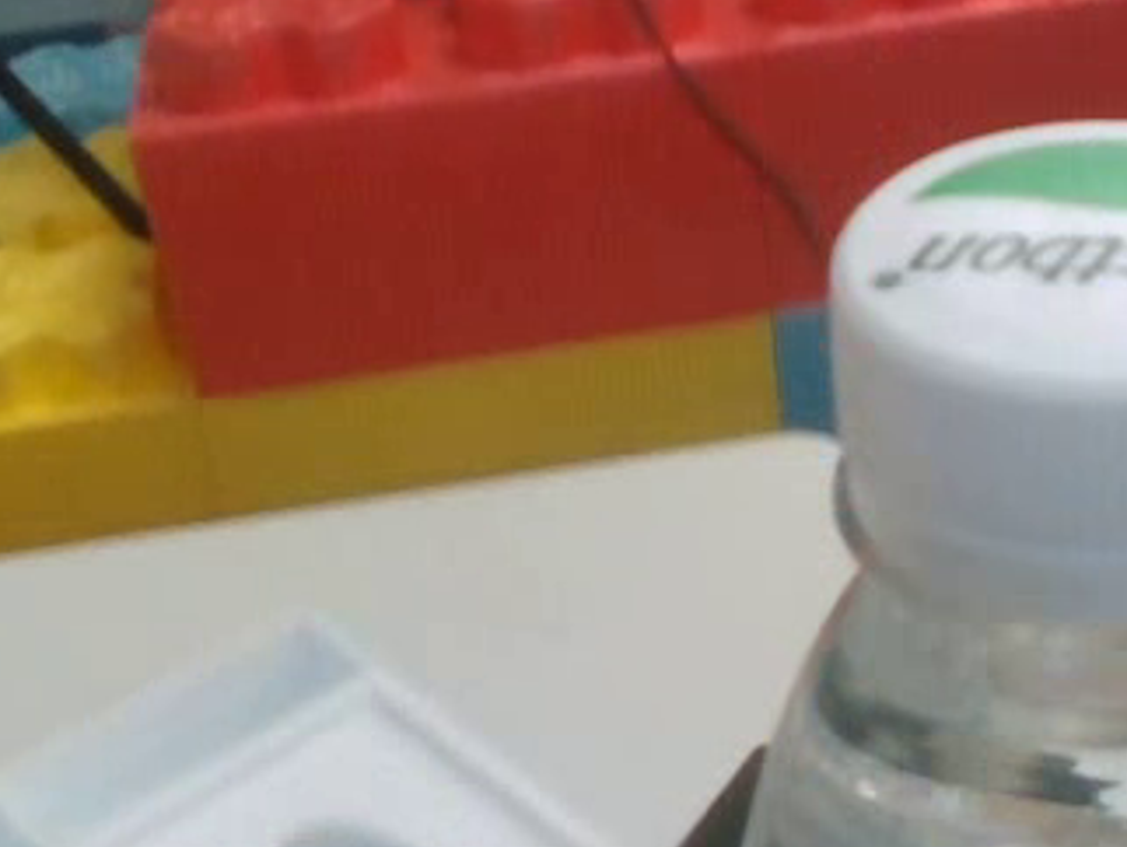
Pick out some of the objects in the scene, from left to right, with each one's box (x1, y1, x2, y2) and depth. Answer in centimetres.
yellow toy block: [203, 318, 780, 514], 112.4 cm
blue toy block: [774, 304, 836, 434], 111.8 cm

